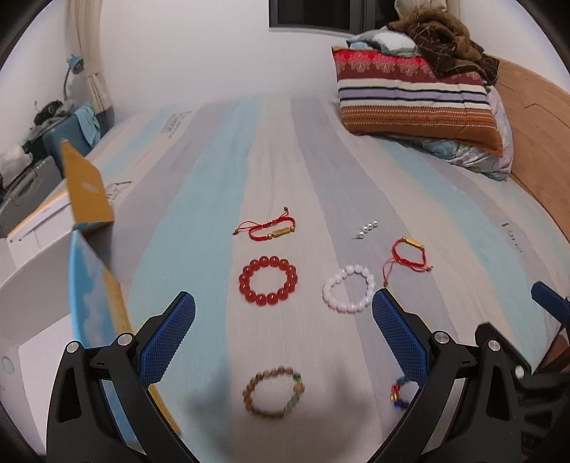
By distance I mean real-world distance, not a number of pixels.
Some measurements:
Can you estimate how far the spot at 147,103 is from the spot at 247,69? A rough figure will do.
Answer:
~59 centimetres
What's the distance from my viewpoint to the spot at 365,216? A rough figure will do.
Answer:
Maybe 37 centimetres.
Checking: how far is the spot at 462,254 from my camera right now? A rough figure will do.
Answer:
About 30 centimetres from the camera.
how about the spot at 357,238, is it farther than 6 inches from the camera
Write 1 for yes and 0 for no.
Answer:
1
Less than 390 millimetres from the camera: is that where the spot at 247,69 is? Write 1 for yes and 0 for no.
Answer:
0
